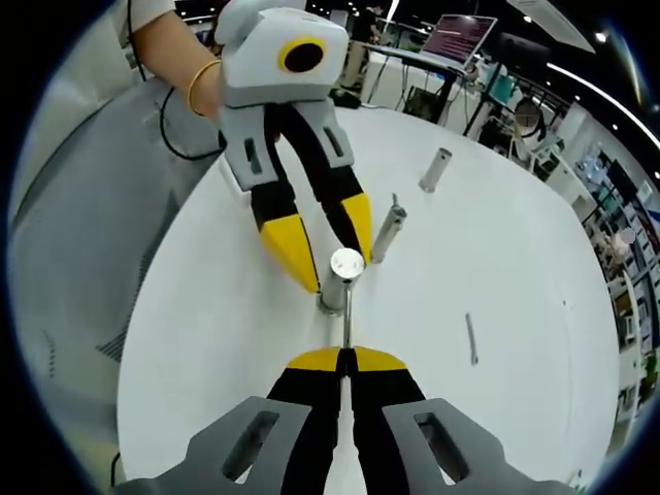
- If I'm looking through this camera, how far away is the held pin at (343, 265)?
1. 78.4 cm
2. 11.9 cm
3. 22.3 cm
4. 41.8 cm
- 2
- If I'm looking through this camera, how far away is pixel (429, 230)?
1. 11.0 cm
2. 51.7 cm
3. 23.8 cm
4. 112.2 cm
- 3
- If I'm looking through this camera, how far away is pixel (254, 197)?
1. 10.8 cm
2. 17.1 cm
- 1
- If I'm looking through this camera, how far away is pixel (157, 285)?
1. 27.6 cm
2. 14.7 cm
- 2
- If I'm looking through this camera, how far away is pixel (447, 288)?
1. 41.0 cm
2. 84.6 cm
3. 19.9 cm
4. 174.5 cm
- 3
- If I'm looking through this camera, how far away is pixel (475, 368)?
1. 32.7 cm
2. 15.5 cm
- 2
